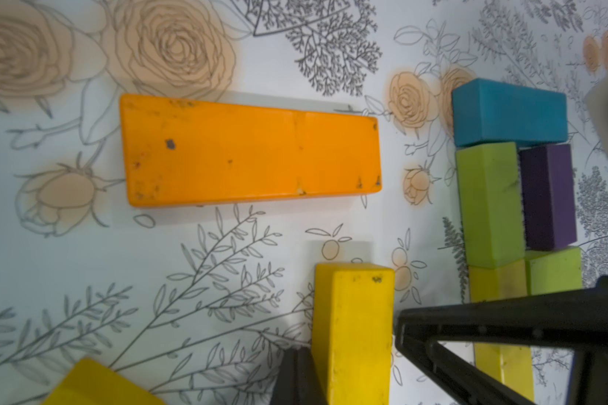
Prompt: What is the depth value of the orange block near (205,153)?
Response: About 7.4 centimeters.

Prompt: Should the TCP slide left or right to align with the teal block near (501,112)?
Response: Right.

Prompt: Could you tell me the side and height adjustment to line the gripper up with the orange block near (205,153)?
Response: 2.6 centimeters to the left and 7.1 centimeters up.

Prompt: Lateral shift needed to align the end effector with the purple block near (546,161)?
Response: 15.3 centimeters to the right.

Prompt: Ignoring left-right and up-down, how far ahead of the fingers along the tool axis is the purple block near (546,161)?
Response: About 8.7 centimeters.

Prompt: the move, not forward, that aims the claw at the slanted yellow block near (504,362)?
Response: 11.1 centimeters to the right and 3.4 centimeters down.

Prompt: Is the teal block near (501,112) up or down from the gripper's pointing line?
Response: Up.

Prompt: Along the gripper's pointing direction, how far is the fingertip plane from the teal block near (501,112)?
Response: About 7.7 centimeters.

